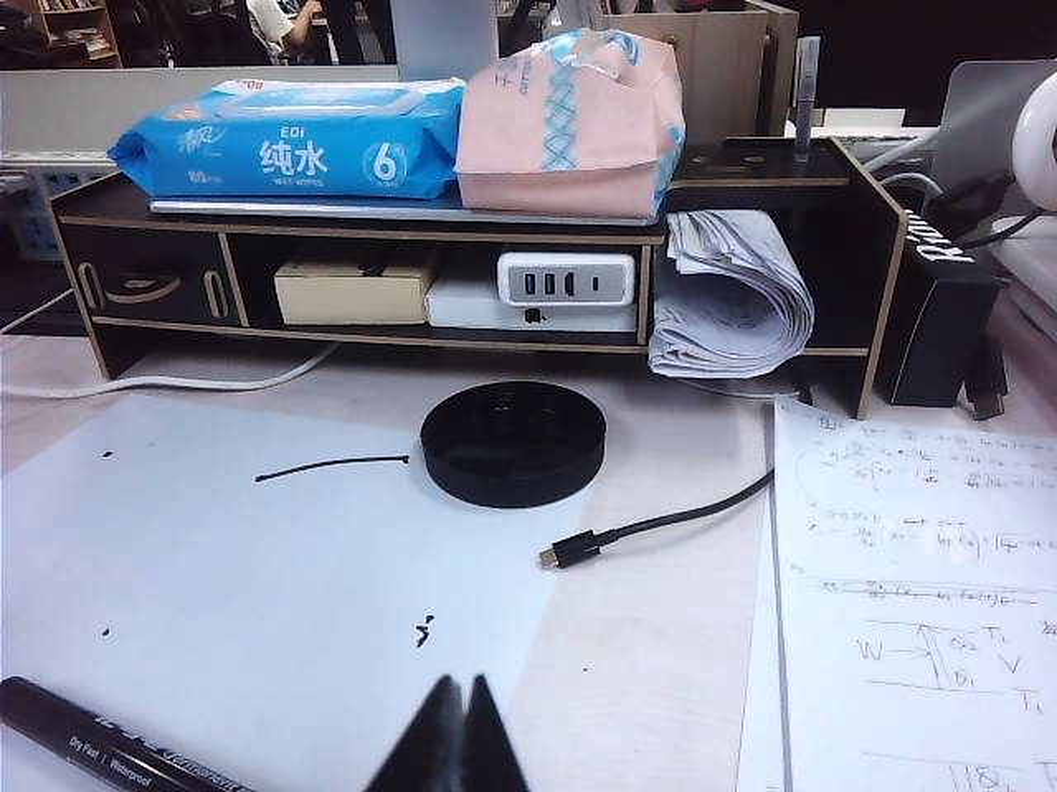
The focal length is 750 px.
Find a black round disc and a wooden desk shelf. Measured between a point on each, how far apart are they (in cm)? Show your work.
Black round disc: pixel (511, 443), depth: about 40.0 cm
Wooden desk shelf: pixel (494, 230), depth: about 41.1 cm
Difference across the image: about 11.6 cm
Depth difference = 41.1 - 40.0 = 1.1 cm
Distance = sqrt(difference across the image^2 + depth difference^2) = sqrt(11.6^2 + 1.1^2) = 11.7 cm
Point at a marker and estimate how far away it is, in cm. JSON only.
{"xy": [118, 749], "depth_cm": 24.4}
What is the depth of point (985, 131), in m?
0.581
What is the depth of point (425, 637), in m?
0.302
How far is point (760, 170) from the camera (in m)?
0.501
